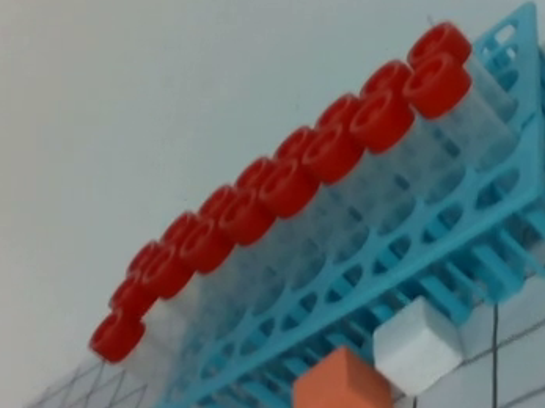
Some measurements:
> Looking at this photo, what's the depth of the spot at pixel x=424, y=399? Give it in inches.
16.8
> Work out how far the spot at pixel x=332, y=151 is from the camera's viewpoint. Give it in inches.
17.3
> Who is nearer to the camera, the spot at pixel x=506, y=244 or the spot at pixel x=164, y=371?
spot at pixel x=506, y=244
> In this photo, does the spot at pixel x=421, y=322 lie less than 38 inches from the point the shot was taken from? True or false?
True.
